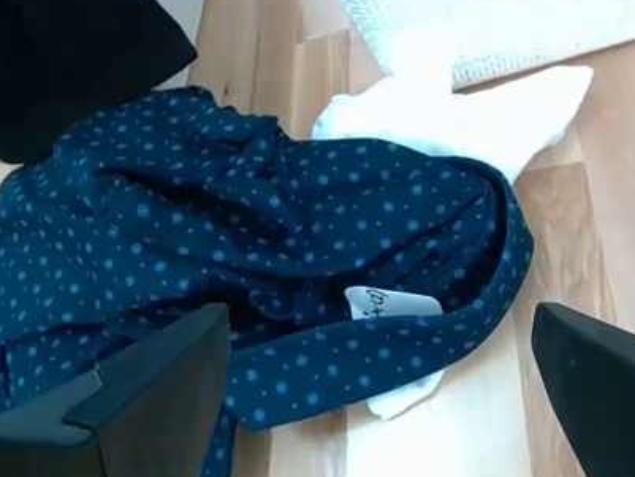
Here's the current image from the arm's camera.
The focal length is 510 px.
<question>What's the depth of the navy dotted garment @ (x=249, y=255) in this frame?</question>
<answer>0.230 m from the camera.</answer>
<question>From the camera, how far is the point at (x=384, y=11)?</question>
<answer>The depth is 0.250 m.</answer>
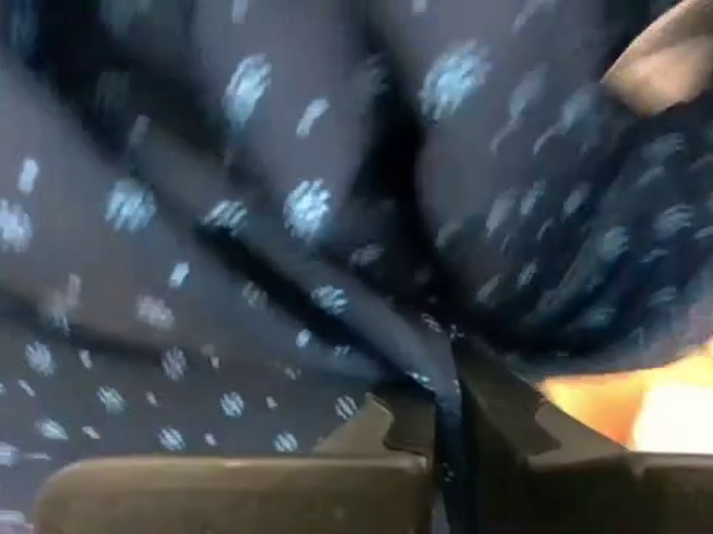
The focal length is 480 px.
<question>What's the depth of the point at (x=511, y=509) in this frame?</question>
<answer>0.058 m from the camera.</answer>
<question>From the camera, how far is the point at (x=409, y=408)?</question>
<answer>The depth is 0.069 m.</answer>
